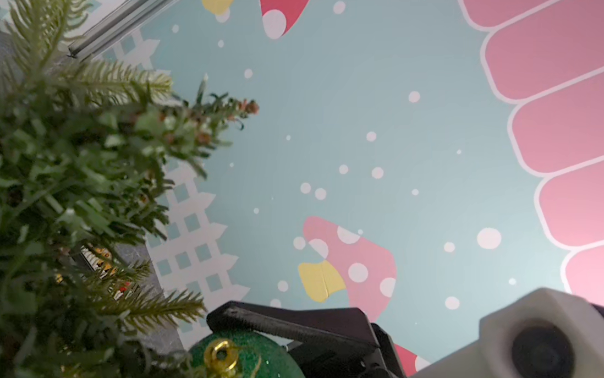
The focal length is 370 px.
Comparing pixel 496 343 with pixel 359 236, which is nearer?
pixel 496 343

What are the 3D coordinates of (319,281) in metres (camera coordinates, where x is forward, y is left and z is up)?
(0.665, -0.026, -0.154)

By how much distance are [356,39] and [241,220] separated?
33.6 cm

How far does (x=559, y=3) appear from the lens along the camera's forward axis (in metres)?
0.60

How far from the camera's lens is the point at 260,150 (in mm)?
663

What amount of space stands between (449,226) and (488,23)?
0.27 meters

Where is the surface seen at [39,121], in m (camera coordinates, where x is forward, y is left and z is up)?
(0.069, 0.055, 0.014)

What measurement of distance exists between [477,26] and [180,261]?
0.60 m

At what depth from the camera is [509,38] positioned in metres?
0.61

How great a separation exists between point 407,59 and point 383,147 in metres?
0.13

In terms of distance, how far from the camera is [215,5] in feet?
2.15

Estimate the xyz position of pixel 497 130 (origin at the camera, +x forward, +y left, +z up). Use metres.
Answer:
(0.615, -0.268, 0.075)

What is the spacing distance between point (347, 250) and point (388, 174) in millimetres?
132

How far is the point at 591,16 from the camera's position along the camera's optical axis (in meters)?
0.59

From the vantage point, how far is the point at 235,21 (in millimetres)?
653

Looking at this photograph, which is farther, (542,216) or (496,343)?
(542,216)

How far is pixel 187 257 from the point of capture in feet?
2.28

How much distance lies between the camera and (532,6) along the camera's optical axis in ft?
1.97

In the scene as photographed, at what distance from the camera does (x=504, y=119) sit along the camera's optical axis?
2.012 ft

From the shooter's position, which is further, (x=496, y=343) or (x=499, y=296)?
(x=499, y=296)

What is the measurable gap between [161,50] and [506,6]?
0.54 metres
